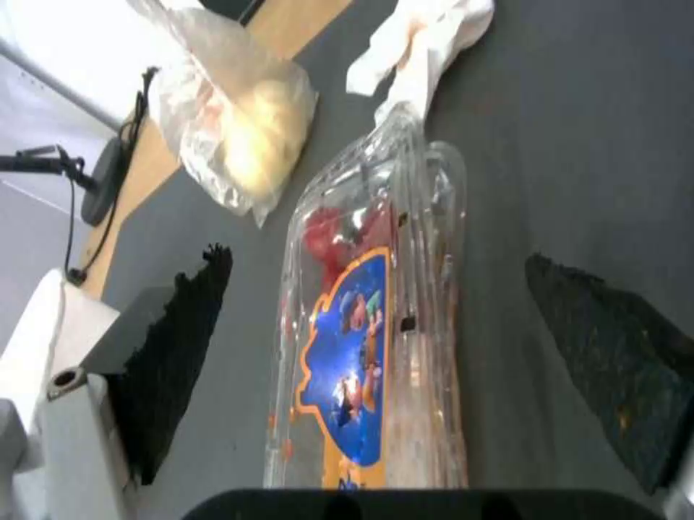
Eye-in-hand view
Pick the farther one: the spot at pixel [559, 79] or the spot at pixel [243, 282]. Answer in JSON.
Answer: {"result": "spot at pixel [243, 282]"}
What distance is the spot at pixel [640, 83] from the camera at? (Unit: centimetres) Answer in JSON.
Answer: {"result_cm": 14.5}
Depth estimate for the spot at pixel [484, 361], please. (Unit: centimetres) Answer in JSON.
Answer: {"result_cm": 15.4}
In three-dimensional space, how far apart are the spot at pixel [559, 79] and the spot at pixel [243, 282]? (Unit: centimetres) Answer in JSON.
Answer: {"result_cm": 23.6}
What's the distance between the spot at pixel [196, 139] and the spot at pixel [640, 83]? (Unit: centimetres) Answer in JSON.
Answer: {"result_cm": 26.1}
Depth check: is the spot at pixel [293, 300] in front of the spot at pixel [196, 139] from the camera's point of view? Answer in JSON.
Answer: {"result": true}
From this vantage point, how far off is the spot at pixel [178, 480]? (Unit: centimetres) Answer in JSON.
Answer: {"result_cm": 27.0}
How distant is the spot at pixel [178, 480] from the spot at pixel [293, 300]? (Unit: centimetres) Answer in JSON.
Answer: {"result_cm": 17.2}
